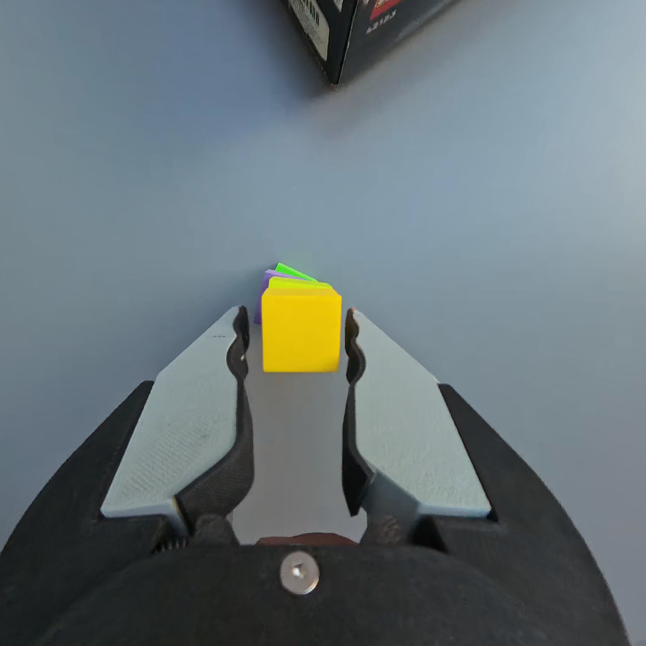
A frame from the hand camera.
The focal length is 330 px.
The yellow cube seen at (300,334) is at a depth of 11.9 cm.
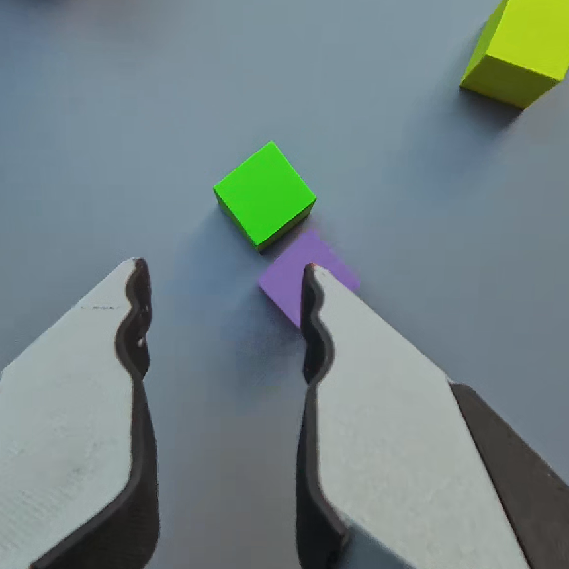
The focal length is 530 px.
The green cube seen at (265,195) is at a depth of 18.1 cm.
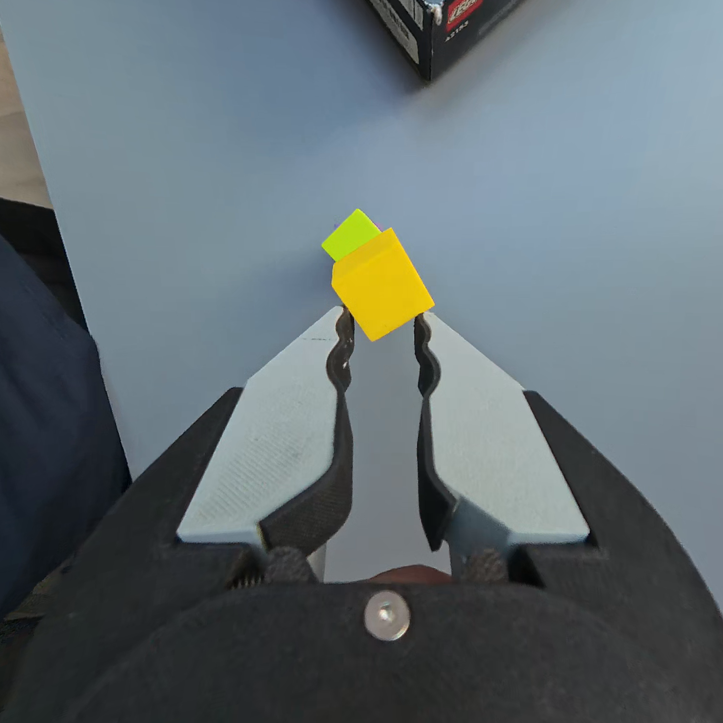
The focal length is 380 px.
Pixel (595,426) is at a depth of 26.5 cm.
